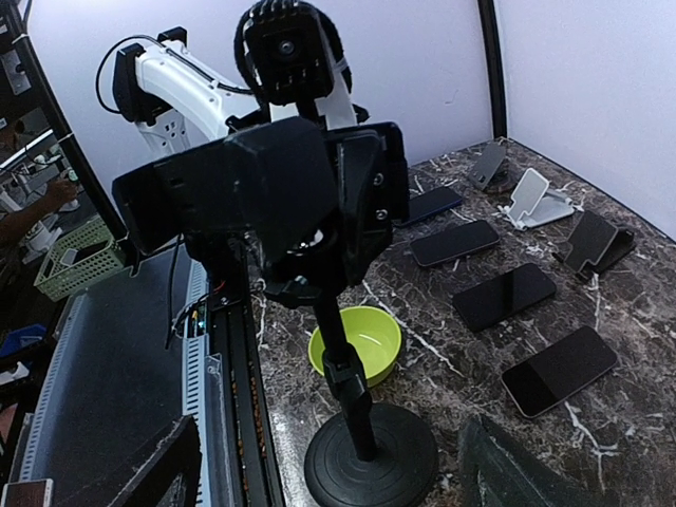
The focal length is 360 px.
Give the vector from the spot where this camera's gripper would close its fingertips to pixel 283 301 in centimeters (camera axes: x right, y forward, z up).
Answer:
(-1.8, 4.5, 3.4)

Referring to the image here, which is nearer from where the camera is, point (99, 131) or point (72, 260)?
point (99, 131)

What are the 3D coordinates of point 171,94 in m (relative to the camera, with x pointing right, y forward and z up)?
(-0.173, 0.350, 0.178)

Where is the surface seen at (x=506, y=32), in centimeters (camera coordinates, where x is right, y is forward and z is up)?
(42.9, 68.3, 53.4)

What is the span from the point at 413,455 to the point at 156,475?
0.24 metres

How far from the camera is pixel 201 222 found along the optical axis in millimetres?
112

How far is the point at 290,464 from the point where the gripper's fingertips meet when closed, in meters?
0.34

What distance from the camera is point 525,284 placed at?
0.47m

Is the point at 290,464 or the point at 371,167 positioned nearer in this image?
the point at 371,167

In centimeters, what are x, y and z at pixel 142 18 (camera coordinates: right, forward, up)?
(-37.4, 55.5, 47.5)

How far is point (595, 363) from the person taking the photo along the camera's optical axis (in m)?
0.34

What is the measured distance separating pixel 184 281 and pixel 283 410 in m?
0.40

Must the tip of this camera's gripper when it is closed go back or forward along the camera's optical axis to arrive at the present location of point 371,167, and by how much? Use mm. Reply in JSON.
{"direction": "forward", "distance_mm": 74}

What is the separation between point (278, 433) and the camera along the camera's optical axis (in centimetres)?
40.2

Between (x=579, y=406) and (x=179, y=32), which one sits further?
(x=179, y=32)

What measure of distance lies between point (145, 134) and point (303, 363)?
390 mm

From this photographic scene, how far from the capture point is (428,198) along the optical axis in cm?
69.8

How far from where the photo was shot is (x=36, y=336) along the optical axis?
780 mm

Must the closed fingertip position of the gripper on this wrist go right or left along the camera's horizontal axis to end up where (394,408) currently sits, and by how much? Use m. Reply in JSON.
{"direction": "right", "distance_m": 0.058}

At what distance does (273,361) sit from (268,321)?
0.08m

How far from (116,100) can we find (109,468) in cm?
52.2

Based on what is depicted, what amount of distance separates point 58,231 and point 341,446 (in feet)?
4.58

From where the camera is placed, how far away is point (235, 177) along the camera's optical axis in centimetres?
9.1

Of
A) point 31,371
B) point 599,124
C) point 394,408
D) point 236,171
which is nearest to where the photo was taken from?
point 236,171

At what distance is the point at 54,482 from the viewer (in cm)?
38.0

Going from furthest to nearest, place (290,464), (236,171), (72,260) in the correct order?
(72,260) > (290,464) > (236,171)

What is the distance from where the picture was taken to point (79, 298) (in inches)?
30.86
